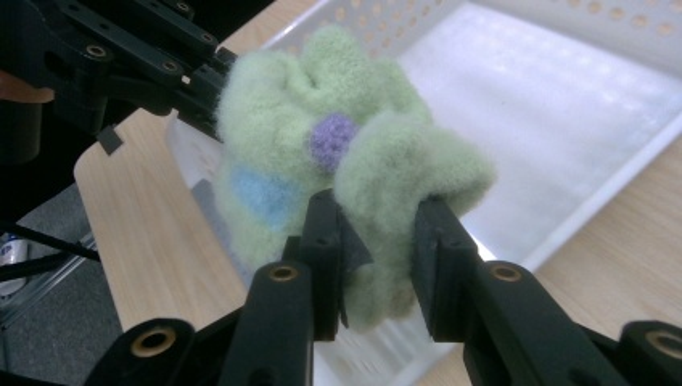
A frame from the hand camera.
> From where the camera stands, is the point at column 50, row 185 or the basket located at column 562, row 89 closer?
The basket located at column 562, row 89
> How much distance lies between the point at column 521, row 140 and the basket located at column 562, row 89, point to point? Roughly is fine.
5 cm
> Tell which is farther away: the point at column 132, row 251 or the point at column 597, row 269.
The point at column 132, row 251
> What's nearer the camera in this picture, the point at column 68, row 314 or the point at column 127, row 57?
The point at column 127, row 57
